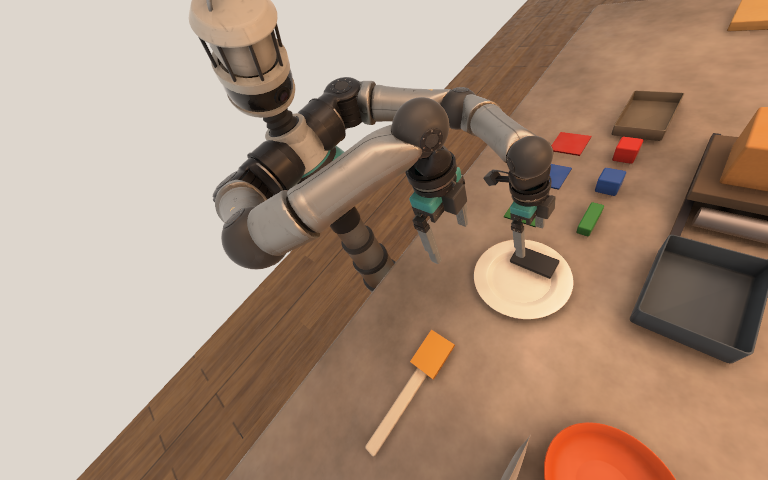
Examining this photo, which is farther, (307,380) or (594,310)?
(307,380)

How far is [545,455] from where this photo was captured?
527 millimetres

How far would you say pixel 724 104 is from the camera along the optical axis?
833 mm

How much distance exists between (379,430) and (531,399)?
31.8 centimetres

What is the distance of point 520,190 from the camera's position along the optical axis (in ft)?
1.724

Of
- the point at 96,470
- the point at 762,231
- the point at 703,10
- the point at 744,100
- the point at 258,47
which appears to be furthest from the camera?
the point at 96,470

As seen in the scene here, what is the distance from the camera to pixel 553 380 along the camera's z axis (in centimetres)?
58.8

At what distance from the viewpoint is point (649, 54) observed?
1.055m

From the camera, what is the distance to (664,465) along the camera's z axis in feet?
1.446

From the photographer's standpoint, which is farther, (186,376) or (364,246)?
(186,376)

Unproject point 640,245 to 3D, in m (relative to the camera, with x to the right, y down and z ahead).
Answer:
(0.596, 0.013, 0.684)

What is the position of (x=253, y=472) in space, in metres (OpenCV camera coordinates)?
(-0.297, 0.529, 0.669)

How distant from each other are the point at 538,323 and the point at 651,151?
0.612m

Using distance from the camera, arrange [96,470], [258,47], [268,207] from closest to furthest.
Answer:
[268,207] → [258,47] → [96,470]

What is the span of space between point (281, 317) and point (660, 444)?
2.002m

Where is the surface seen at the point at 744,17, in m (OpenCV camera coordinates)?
(1.183, -0.730, 0.966)

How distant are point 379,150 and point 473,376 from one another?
53.7 cm

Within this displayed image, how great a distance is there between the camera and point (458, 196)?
409 mm

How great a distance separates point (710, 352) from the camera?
0.522 metres

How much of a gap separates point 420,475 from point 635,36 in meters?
1.641

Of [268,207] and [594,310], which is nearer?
[268,207]

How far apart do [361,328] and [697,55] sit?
4.602ft

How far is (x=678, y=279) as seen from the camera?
0.614m
